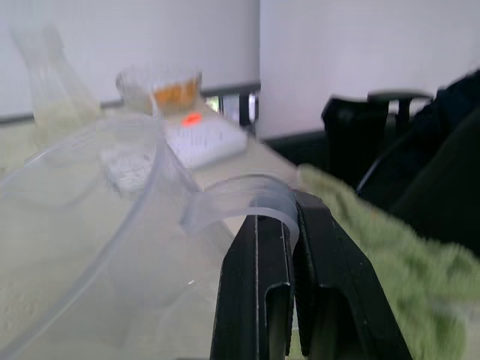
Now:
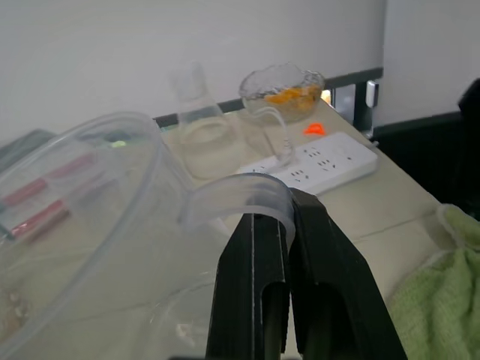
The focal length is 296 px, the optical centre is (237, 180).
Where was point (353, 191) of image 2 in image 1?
[226, 167]
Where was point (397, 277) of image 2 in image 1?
hidden
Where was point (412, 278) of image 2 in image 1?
hidden
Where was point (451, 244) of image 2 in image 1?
hidden
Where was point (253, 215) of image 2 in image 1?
on the gripper
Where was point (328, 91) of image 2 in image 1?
[213, 102]
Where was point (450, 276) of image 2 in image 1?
hidden
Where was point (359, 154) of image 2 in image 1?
[231, 134]
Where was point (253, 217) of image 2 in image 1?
on the gripper
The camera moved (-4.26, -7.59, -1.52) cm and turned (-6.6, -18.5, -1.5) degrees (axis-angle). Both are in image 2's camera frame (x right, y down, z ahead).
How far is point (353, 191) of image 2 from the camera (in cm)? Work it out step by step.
Match in image 1: (226, 167)
Lens distortion: small
Without the rotation = (226, 167) rotated by (6.6, 18.5, 1.5) degrees = (325, 132)
Disparity in y = 132 - 191 = -59 px
Pixels from centre = 132 - 180 = -48 px
Depth = (focal length × move down - pixels from centre × move ahead) / disparity = (296 × (-7.59) - (-48) × (-1.52)) / (-59) = (-2246.64 - 72.96) / (-59) = -2319.6 / (-59) = 39.3 cm
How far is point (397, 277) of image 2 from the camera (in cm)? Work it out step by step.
Match in image 1: hidden, so can't triangulate
Depth ≈ 28.3 cm
